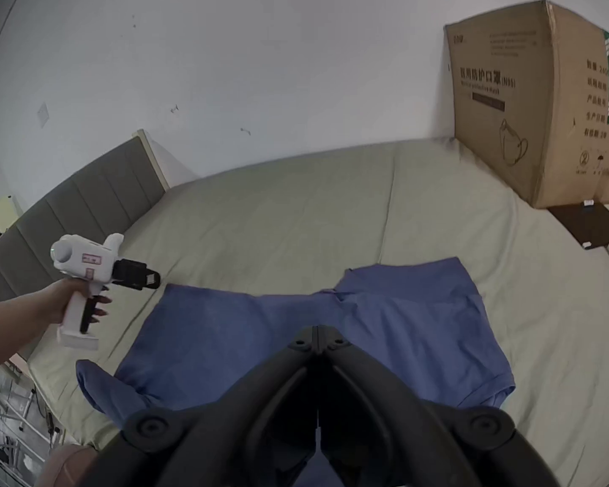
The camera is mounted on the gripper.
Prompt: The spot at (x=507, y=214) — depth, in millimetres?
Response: 409 mm

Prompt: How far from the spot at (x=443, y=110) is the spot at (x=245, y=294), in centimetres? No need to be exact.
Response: 101 cm

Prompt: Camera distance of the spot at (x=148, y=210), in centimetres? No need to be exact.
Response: 106 cm

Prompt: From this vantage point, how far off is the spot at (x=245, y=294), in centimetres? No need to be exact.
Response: 43 cm

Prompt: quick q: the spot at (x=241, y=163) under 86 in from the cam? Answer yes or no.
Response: Yes

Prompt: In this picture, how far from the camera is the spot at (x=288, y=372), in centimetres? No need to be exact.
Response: 8 cm

